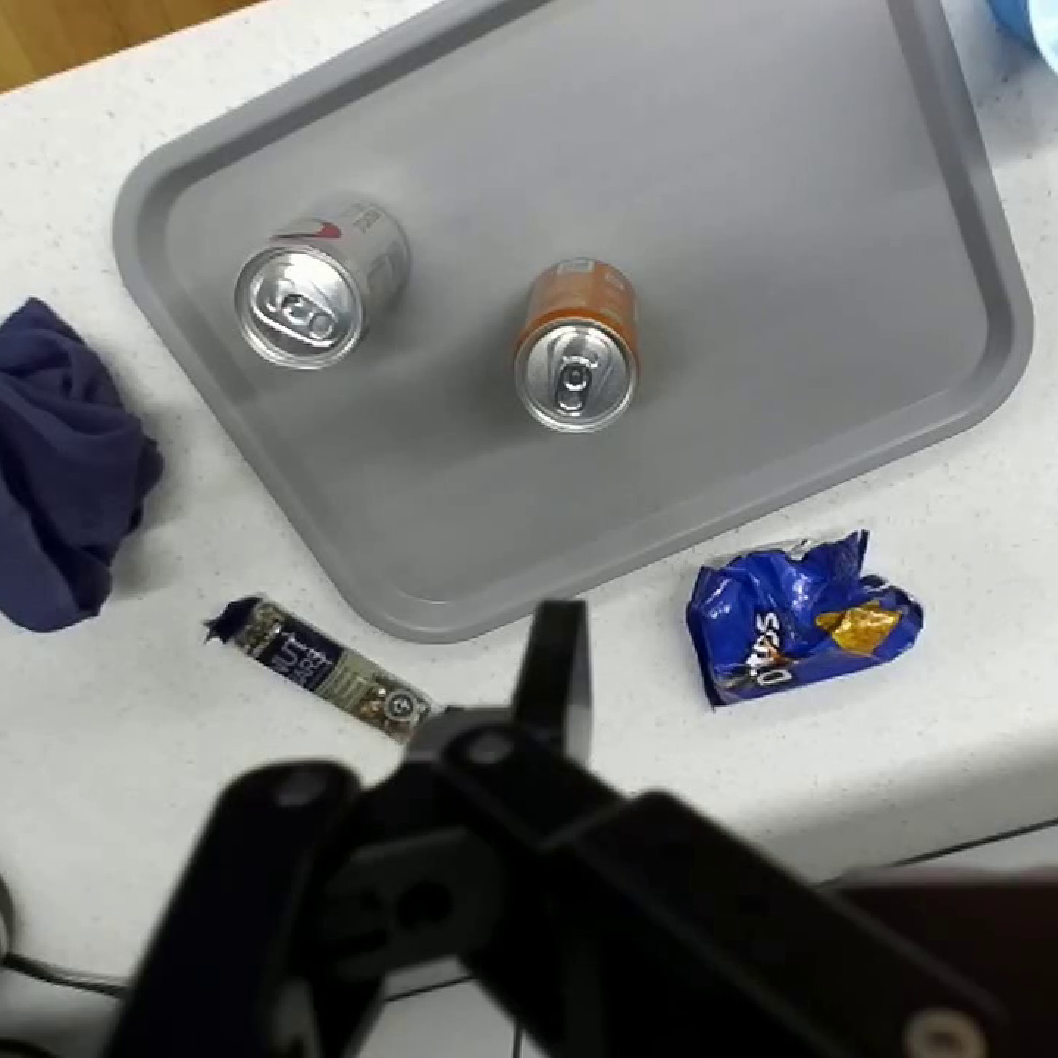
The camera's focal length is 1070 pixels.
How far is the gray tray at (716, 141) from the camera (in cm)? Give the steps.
Actual size ≈ 41.5 cm
Edge pixels: (221, 420), (969, 103)
Size in the image = sqrt((969 - 221)^2 + (420 - 103)^2) = 812 px
Distance = focal length * actual size / size in the image = 1070 * 41.5 / 812 = 54.7 cm
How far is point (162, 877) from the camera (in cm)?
73.0
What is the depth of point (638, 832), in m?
0.092
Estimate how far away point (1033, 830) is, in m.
0.752
